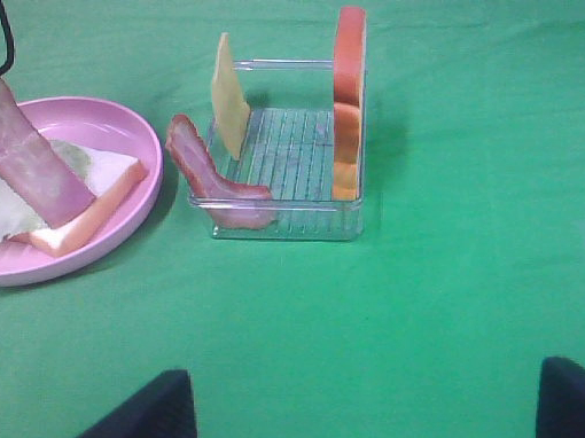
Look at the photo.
fingers to the bacon strip at <26, 161> how far
Write numbers in words.
Answer:
Forty centimetres.
